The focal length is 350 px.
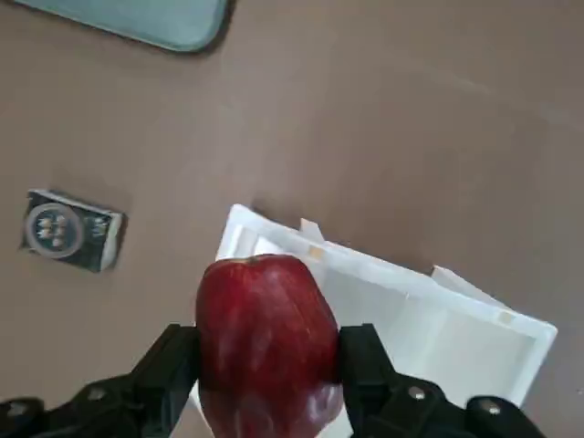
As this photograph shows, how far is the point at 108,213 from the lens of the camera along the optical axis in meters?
0.31

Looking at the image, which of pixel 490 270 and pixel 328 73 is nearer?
pixel 328 73

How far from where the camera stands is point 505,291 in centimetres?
34.0

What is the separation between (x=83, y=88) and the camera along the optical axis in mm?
311

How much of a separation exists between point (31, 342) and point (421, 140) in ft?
1.38

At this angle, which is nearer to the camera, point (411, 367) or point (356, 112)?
point (356, 112)

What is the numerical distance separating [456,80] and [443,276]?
0.18 meters

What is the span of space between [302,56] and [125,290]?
0.892 feet

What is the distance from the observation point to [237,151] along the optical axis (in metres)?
0.32

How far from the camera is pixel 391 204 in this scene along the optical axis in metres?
0.33

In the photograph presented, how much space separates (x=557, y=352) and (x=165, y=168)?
421 millimetres

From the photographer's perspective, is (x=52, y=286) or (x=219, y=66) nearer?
(x=219, y=66)

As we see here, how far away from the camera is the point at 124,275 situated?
1.096 feet

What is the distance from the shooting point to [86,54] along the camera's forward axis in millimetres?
307

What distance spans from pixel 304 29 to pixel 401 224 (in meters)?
0.19

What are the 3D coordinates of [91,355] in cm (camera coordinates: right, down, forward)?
(-20.0, 13.1, 34.5)

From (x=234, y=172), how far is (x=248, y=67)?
9.2 cm

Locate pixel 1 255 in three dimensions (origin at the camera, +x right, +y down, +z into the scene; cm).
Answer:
(-27.7, 3.1, 33.0)

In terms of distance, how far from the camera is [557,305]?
343 millimetres

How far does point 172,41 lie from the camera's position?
30.6cm

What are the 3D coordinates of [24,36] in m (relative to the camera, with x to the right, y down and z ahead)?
(-0.235, -0.161, 0.304)
